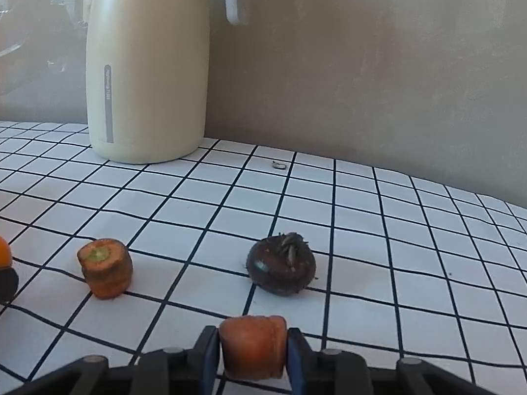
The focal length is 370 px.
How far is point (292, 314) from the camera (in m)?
0.217
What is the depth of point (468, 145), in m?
0.395
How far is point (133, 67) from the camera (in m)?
0.299
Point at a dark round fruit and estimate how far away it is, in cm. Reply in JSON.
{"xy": [283, 262], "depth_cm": 21.7}
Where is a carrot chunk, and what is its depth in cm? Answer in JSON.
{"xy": [252, 347], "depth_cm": 13.2}
